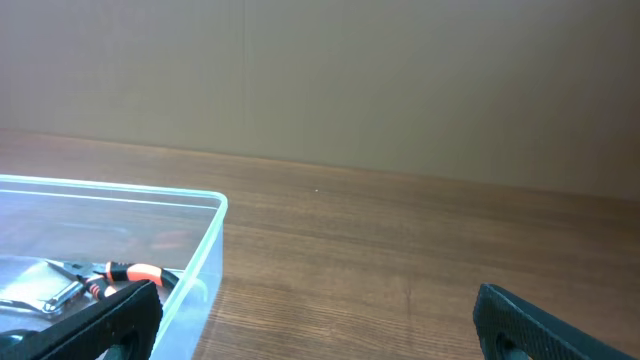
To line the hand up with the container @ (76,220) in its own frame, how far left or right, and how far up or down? Shift 0.256m to the left and 0.110m down.
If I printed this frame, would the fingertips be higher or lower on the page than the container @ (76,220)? The fingertips are lower in the frame.
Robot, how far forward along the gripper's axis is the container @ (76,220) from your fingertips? About 0.218m.
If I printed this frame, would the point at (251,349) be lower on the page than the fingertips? Yes.
